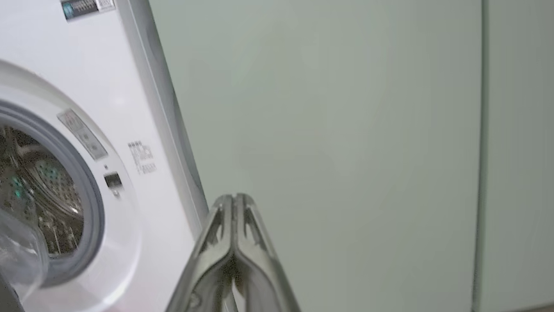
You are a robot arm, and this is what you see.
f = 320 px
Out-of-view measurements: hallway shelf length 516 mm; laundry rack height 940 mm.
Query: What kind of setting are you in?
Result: I'm in an indoor laundry area, next to a plain pale green surface.
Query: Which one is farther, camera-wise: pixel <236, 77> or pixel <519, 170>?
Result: pixel <519, 170>
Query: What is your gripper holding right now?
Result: Nothing
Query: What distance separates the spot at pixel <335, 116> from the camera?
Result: 18.2 in
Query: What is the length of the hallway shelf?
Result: The hallway shelf is 516 mm long.
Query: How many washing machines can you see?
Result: I can see one washing machine.
